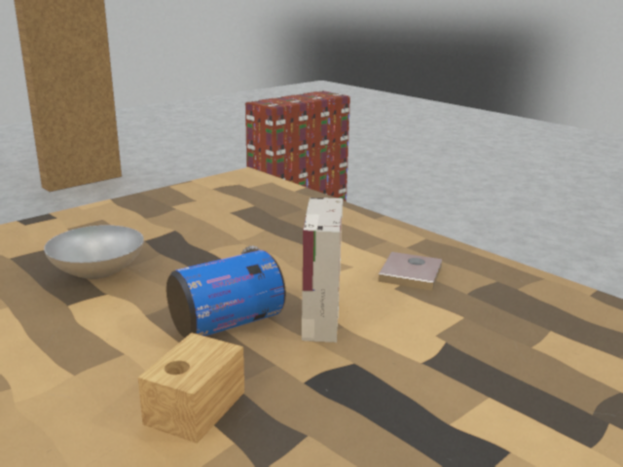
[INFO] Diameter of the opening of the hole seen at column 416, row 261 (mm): 23 millimeters
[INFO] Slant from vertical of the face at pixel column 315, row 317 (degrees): 0°
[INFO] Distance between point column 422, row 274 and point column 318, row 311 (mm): 194 millimeters
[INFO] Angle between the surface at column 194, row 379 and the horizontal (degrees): 0°
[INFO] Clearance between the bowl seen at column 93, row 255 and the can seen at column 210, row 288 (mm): 110 millimeters
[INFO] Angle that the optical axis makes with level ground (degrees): 22°
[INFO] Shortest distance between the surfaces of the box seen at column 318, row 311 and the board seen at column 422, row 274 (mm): 69 millimeters
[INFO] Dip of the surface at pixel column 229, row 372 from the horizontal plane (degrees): 90°
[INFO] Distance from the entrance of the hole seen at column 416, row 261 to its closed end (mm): 7 millimeters
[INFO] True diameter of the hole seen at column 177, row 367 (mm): 22 millimeters
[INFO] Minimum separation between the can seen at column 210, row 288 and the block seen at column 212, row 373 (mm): 42 millimeters
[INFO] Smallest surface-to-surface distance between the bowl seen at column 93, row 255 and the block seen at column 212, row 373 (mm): 219 millimeters
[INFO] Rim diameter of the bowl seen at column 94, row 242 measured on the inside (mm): 117 millimeters
